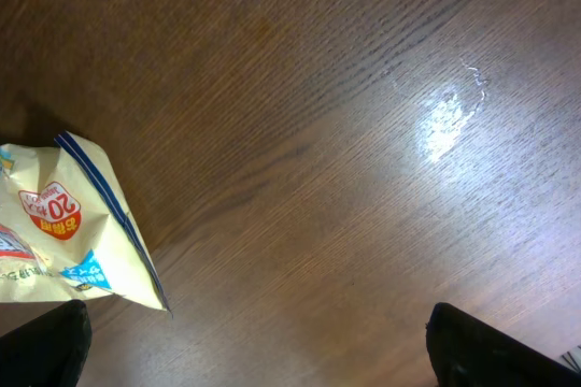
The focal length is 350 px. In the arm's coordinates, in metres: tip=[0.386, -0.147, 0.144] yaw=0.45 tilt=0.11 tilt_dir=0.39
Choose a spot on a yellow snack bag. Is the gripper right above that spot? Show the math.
Yellow snack bag: at (29, 238)
Where the gripper would land: (234, 149)
Gap right in the picture ≈ -0.116 m
Gap up in the picture ≈ -0.033 m
Picture right, in the arm's axes = (cos(yaw), sin(yaw)) = (cos(0.45), sin(0.45)) = (0.900, 0.435)
Picture up, in the arm's axes = (-sin(yaw), cos(yaw)) = (-0.435, 0.900)
Move = gap right * picture right + gap up * picture up = -0.116 * (0.900, 0.435) + (-0.033) * (-0.435, 0.900) = (-0.090, -0.080) m
Target = tip + move = (0.386, -0.147) + (-0.090, -0.080) = (0.296, -0.227) m
Length of the move = sqrt((-0.090)^2 + (-0.080)^2) = 0.120 m
Lined up (within 0.02 m)? 0.120 >= 0.02, so no
